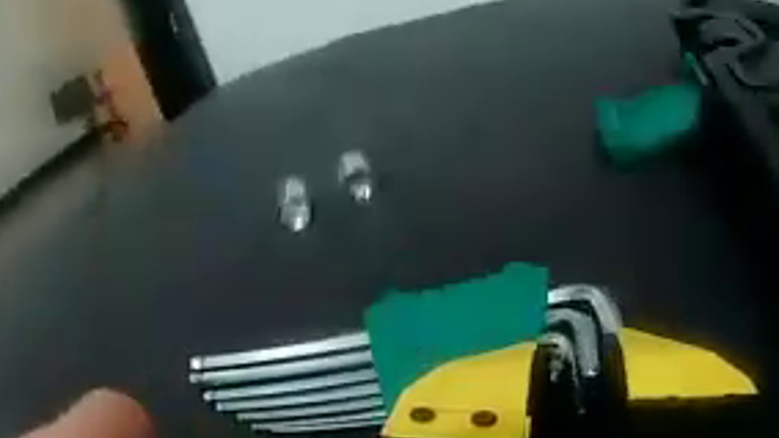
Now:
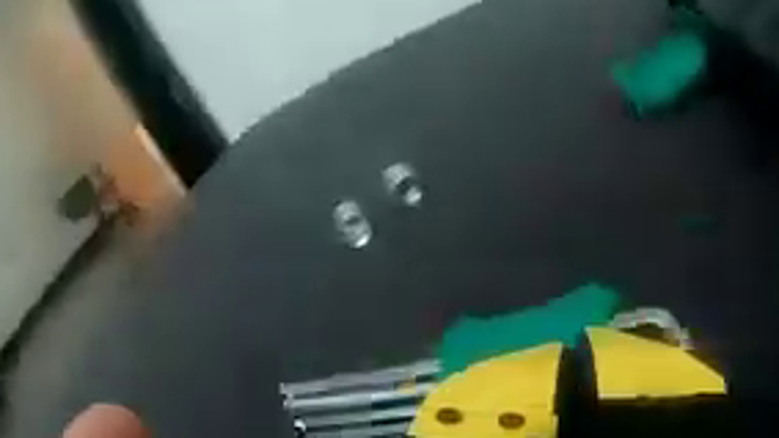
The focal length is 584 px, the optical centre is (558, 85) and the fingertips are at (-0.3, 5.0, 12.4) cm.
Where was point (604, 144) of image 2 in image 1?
[573, 183]
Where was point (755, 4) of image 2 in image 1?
[766, 72]
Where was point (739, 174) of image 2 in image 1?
[694, 255]
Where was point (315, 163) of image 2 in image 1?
[277, 133]
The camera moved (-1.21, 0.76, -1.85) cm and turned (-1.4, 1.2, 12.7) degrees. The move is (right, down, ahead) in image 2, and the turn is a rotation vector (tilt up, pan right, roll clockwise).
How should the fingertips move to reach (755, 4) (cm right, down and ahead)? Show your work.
In image 1: (766, 72)
Lens distortion: too large to triangulate
Depth ≈ 19.1 cm
Right of the camera ≈ 6.8 cm
Down from the camera ≈ -2.8 cm
From the fingertips = (right, down, depth) - fingertips = (6.8, -2.8, 19.1) - (-0.3, 5.0, 12.4) = (7.1, -7.8, 6.7) cm
Between the fingers? no
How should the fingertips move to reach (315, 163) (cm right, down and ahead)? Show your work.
In image 1: (277, 133)
Lens distortion: too large to triangulate
Depth ≈ 34.3 cm
Right of the camera ≈ -15.3 cm
Down from the camera ≈ 4.9 cm
From the fingertips = (right, down, depth) - fingertips = (-15.3, 4.9, 34.3) - (-0.3, 5.0, 12.4) = (-15.0, -0.1, 21.9) cm
Between the fingers? no
